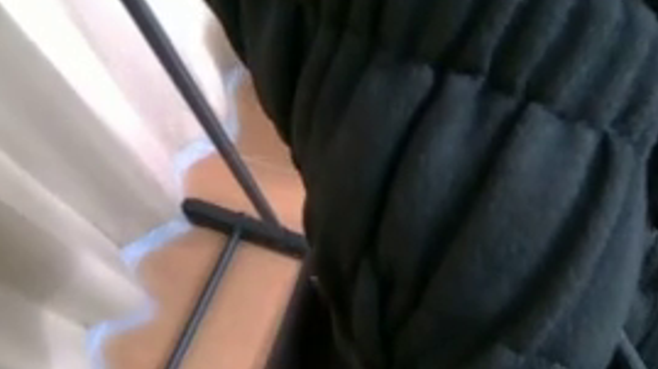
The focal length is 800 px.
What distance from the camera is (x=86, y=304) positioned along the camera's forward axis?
1.32 metres

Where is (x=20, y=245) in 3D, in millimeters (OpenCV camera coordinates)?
(-430, 86, 1133)

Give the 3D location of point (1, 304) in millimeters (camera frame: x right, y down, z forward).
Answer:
(-463, 170, 1144)

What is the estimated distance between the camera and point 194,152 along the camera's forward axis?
1537mm

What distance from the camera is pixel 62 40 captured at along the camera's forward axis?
1.13 meters

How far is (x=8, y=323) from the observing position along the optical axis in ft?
3.79

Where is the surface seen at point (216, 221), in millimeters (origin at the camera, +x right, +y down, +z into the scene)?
(-204, 68, 1458)

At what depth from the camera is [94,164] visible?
1254 millimetres

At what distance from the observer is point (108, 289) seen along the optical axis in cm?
132.5

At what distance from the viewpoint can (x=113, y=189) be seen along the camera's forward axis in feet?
4.33

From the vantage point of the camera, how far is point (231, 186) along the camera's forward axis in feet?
4.94

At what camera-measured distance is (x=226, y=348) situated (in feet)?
4.45
